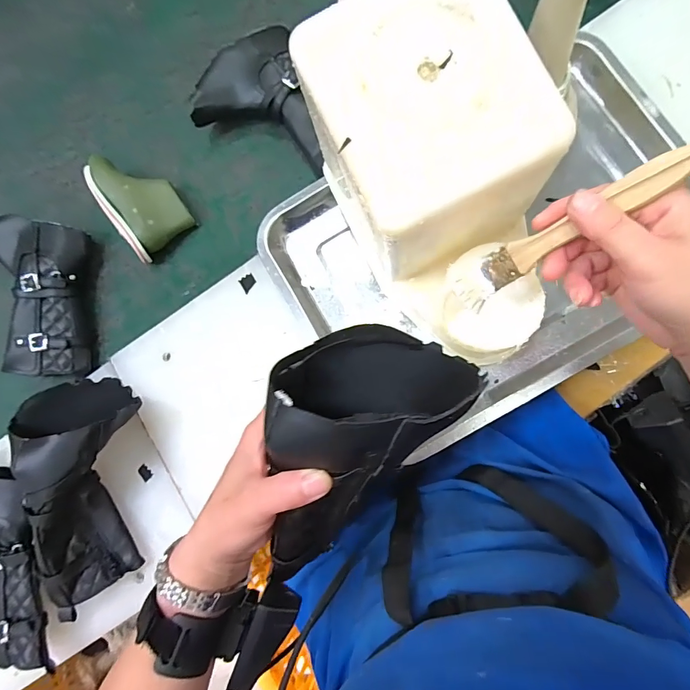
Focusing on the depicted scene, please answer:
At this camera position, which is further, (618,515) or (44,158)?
(44,158)

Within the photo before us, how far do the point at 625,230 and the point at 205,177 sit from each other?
1.575 ft

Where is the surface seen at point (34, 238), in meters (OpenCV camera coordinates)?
(-0.366, -0.123, 0.498)

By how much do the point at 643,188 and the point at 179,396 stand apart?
1.434 feet

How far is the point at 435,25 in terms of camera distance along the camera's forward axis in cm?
23.9

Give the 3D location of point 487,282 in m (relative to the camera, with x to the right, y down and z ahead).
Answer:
(0.094, -0.040, 0.253)

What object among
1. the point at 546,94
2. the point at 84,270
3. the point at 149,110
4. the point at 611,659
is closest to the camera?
the point at 611,659

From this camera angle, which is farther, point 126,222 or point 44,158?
point 44,158

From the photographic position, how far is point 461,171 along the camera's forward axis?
0.239 m

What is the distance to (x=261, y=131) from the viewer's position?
1.701 feet

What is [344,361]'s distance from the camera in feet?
0.831

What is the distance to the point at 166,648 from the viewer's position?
23.5 centimetres

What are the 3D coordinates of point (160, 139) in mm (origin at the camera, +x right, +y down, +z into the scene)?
(-240, -267, 549)

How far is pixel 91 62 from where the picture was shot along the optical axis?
590 mm

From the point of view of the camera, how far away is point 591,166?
1.250ft

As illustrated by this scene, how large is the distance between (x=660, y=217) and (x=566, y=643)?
0.743 feet

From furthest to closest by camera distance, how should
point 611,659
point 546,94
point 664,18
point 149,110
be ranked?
1. point 149,110
2. point 664,18
3. point 546,94
4. point 611,659

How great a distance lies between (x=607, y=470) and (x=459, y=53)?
0.384 metres

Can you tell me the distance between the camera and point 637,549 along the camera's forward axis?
0.354 m

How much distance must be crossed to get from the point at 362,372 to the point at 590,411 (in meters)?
0.354

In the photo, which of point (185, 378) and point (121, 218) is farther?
point (121, 218)

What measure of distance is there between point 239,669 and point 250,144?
543 mm

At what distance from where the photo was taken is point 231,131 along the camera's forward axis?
1.726ft
